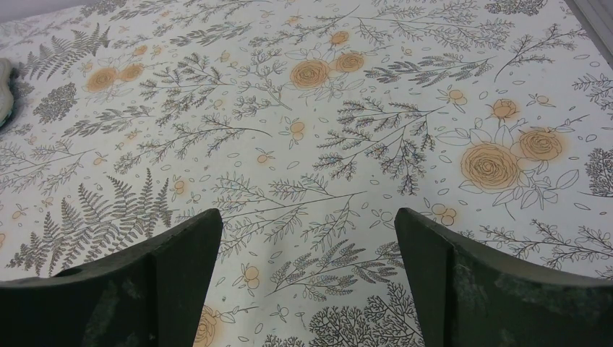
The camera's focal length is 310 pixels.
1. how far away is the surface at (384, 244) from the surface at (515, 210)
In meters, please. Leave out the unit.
0.091
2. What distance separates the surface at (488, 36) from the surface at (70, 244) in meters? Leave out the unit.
0.420
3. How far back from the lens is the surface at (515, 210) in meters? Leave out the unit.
0.211
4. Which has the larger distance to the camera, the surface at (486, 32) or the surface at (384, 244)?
surface at (486, 32)
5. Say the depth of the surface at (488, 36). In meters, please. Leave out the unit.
0.287
